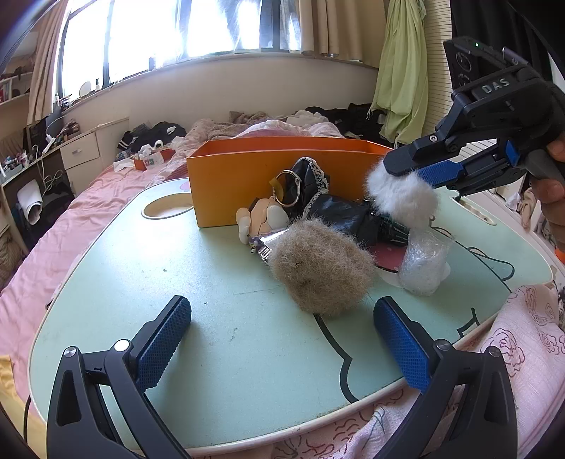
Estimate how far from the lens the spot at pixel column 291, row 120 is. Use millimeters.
1136
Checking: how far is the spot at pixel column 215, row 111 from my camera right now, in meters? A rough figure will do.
1.22
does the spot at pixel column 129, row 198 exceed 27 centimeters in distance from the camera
yes
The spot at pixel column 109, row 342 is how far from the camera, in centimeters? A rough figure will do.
9
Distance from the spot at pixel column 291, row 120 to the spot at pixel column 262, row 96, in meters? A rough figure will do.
0.32
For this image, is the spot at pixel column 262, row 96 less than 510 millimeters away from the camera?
no
